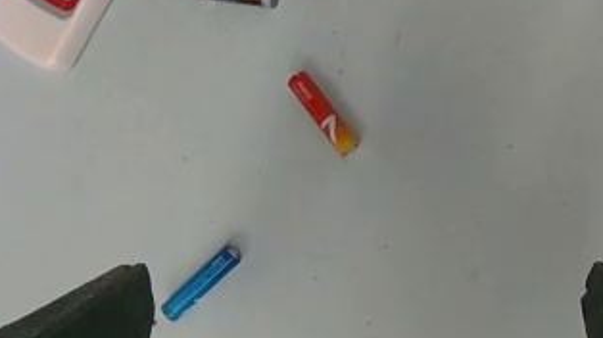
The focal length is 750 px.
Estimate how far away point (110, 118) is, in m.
0.372
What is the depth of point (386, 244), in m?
0.324
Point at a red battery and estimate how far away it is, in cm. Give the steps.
Pixel: (306, 89)
Opposite edges: (294, 76), (352, 149)
Span in pixels = √((352 - 294)² + (149 - 76)²) = 93 px
Real span ≈ 4.3 cm
Distance from the camera = focal length · real span / span in pixels = 750 · 4.3 / 93 = 34.7 cm
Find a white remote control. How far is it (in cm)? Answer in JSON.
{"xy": [48, 12], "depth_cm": 37.7}
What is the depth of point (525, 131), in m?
0.312
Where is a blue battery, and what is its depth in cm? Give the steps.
Pixel: (223, 262)
Opposite edges: (166, 316), (238, 249)
Span in pixels = √((238 - 166)² + (316 - 249)²) = 98 px
Real span ≈ 4.6 cm
Distance from the camera = focal length · real span / span in pixels = 750 · 4.6 / 98 = 35.2 cm
